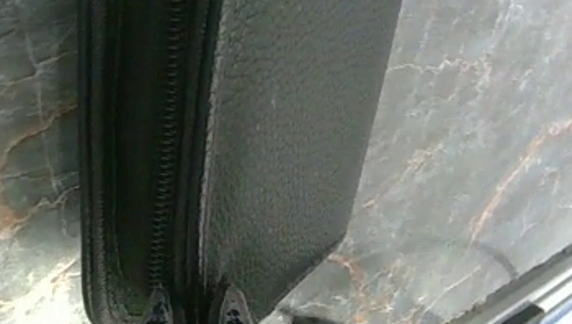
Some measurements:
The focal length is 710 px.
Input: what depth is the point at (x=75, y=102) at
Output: 15.7 centimeters
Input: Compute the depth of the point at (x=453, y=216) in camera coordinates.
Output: 35.9 centimeters
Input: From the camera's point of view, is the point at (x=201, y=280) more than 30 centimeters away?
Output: No
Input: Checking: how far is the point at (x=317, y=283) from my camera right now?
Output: 28.3 centimeters
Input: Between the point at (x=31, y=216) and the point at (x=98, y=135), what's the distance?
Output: 2.9 centimeters
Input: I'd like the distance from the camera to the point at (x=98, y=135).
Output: 14.9 centimeters
